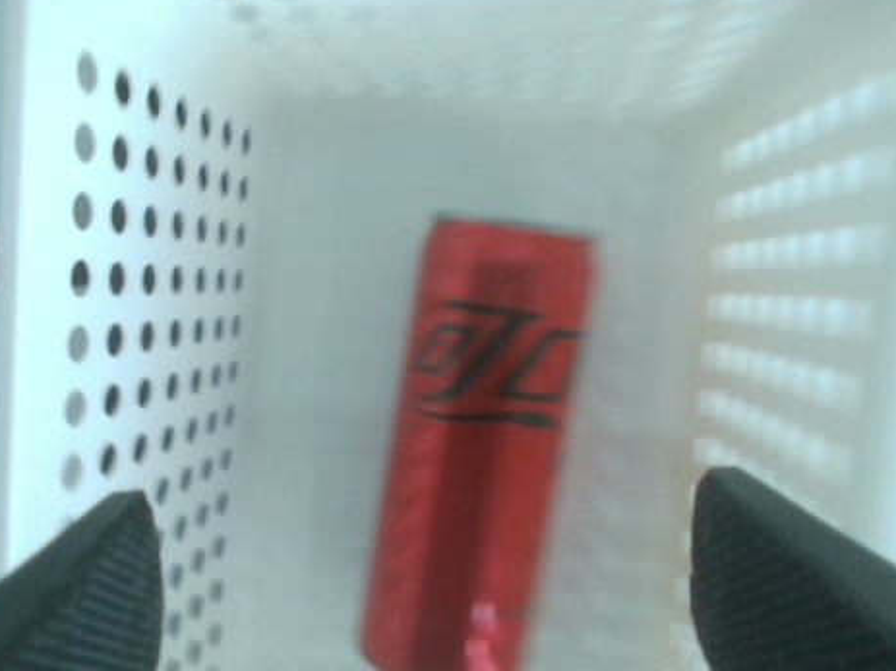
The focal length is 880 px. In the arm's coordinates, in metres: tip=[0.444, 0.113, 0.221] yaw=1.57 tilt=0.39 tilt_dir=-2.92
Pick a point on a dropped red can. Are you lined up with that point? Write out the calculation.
Dropped red can: pixel (488, 466)
Spot straight below the gripper: (464, 452)
Offset right in the image ≈ 0.006 m
Offset up in the image ≈ -0.004 m
Image right, in the arm's axes = (cos(yaw), sin(yaw)) = (cos(1.57), sin(1.57)) = (0.001, 1.000)
Image up, in the arm's axes = (-sin(yaw), cos(yaw)) = (-1.000, 0.001)
Move = offset right * image right + offset up * image up = 0.006 * (0.001, 1.000) + (-0.004) * (-1.000, 0.001) = (0.004, 0.006) m
Goal = tip + move = (0.444, 0.113) + (0.004, 0.006) = (0.448, 0.119) m
Length of the move = sqrt(0.004^2 + 0.006^2) = 0.007 m
Lined up (within 0.02 m)? 0.007 < 0.02, so yes
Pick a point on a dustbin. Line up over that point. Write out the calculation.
Dustbin: pixel (119, 364)
Spot straight below the gripper: (464, 452)
Offset right in the image ≈ -0.080 m
Offset up in the image ≈ 0.025 m
Image right, in the arm's axes = (cos(yaw), sin(yaw)) = (cos(1.57), sin(1.57)) = (0.001, 1.000)
Image up, in the arm's axes = (-sin(yaw), cos(yaw)) = (-1.000, 0.001)
Move = offset right * image right + offset up * image up = -0.080 * (0.001, 1.000) + 0.025 * (-1.000, 0.001) = (-0.025, -0.080) m
Goal = tip + move = (0.444, 0.113) + (-0.025, -0.080) = (0.419, 0.033) m
Length of the move = sqrt((-0.025)^2 + (-0.080)^2) = 0.084 m
Lined up before moving (within 0.02 m)? 0.084 >= 0.02, so no
